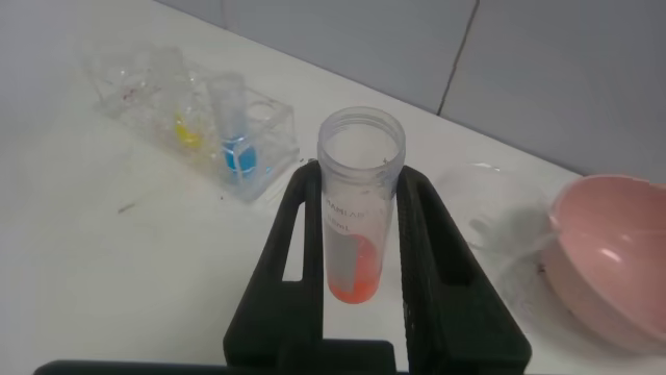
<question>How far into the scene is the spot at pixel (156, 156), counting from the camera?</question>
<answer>15.4 inches</answer>
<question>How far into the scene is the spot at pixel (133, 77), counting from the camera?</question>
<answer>19.5 inches</answer>
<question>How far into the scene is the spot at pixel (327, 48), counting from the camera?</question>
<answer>19.4 inches</answer>
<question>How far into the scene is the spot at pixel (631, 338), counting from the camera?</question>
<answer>9.0 inches</answer>
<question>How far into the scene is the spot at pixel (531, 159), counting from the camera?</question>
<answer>16.1 inches</answer>
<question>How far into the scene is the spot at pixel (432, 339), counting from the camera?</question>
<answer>2.7 inches</answer>
